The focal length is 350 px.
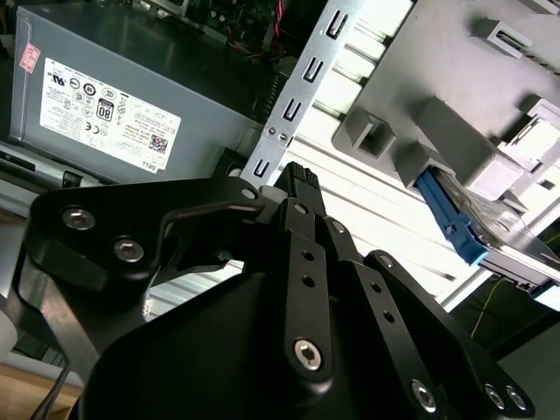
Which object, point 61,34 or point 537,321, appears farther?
point 537,321

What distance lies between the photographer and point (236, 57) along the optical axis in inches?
11.57

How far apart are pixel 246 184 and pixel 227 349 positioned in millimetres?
63

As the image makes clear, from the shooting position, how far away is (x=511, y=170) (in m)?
0.218

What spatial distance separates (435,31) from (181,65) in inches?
8.96

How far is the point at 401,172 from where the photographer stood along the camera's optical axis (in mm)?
362

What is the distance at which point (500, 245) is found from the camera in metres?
0.248

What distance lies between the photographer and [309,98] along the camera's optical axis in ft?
0.572

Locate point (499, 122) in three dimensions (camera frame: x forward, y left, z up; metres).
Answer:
(0.340, -0.219, 0.086)

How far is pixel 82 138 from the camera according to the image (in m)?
0.209

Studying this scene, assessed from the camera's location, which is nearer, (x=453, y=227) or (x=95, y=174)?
(x=95, y=174)

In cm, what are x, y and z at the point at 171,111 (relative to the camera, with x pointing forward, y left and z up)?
(19.8, 6.1, 5.5)

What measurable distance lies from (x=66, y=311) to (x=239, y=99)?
0.172 metres

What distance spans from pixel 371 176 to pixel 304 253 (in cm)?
31.1

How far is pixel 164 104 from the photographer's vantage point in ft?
0.642

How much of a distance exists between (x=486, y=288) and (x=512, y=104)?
148.1cm

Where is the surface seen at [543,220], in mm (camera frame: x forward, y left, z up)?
(406, -314, -15)

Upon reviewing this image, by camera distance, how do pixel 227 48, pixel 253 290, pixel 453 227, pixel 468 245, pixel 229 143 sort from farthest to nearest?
pixel 227 48 > pixel 453 227 > pixel 468 245 > pixel 229 143 > pixel 253 290

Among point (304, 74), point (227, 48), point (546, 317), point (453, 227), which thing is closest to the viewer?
point (304, 74)

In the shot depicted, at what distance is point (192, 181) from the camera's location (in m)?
0.105

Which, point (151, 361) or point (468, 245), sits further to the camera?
point (468, 245)

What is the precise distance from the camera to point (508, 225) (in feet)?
0.941

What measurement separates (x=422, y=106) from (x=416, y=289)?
10.91 inches
